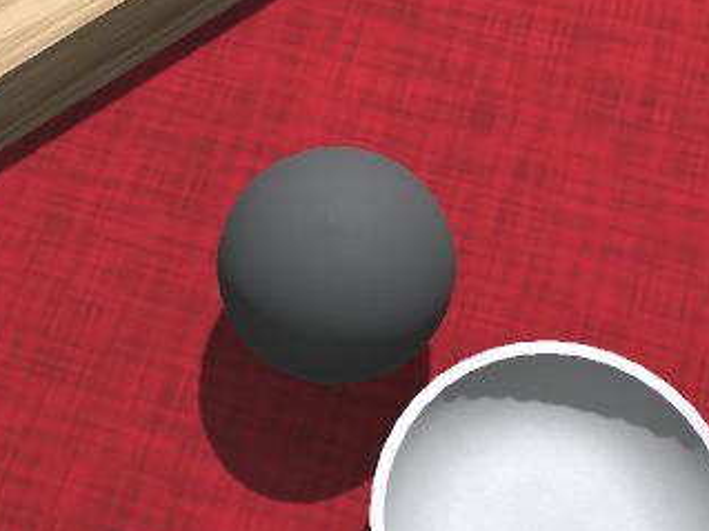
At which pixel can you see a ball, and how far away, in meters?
(336, 265), 0.215 meters

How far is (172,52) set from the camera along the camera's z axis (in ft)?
0.980

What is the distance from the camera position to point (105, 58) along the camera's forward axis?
285 mm

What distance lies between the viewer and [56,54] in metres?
0.271

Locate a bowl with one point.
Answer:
[556, 529]

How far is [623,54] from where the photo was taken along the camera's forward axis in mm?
298

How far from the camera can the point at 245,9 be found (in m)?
0.304
